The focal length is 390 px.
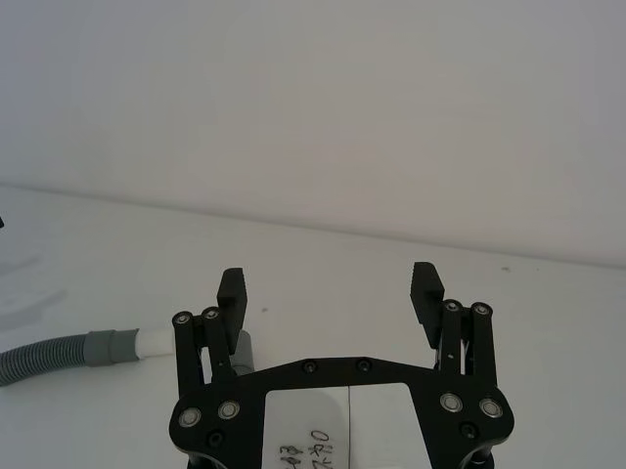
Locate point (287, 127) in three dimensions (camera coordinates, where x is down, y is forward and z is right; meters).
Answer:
(-0.125, 0.452, -0.033)

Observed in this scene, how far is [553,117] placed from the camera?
1.218 feet

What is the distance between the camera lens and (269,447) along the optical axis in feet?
0.315

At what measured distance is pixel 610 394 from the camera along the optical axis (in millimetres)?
282

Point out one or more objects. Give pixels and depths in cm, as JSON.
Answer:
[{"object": "white table", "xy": [548, 322], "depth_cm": 35.4}]

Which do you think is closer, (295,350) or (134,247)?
(295,350)

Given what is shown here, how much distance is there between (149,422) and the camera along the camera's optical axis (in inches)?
10.81

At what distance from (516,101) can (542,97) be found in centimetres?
2.2

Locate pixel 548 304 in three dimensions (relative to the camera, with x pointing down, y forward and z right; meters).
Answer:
(0.070, 0.379, 0.232)

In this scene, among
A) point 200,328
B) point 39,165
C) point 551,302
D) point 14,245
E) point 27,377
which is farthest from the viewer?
point 39,165

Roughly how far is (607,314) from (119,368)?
1.452ft

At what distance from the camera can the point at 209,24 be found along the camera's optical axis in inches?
16.21

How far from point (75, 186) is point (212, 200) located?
0.743 ft

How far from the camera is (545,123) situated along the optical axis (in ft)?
1.232

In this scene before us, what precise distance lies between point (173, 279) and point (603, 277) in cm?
46.8

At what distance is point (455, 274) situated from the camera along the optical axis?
43.0 cm

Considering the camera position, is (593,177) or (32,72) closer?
(593,177)

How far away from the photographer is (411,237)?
0.484m
